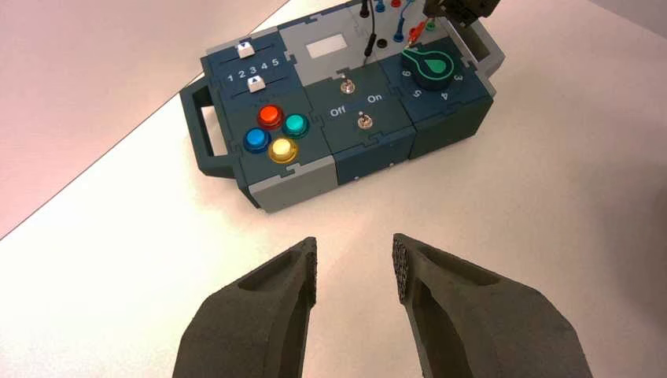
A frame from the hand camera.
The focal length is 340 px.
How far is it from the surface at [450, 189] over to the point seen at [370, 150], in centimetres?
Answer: 13.5 centimeters
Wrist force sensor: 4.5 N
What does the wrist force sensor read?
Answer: 4.5 N
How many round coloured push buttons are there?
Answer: Four
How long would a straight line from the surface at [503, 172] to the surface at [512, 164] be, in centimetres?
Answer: 1.7 centimeters
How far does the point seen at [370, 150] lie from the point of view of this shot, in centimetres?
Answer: 39.0 centimeters
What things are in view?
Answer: A control panel with buttons, switches, sliders, a knob and cables; gripper fingers; a pale surface
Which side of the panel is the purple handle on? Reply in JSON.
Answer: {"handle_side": "left", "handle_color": "dark grey-green, not purple"}
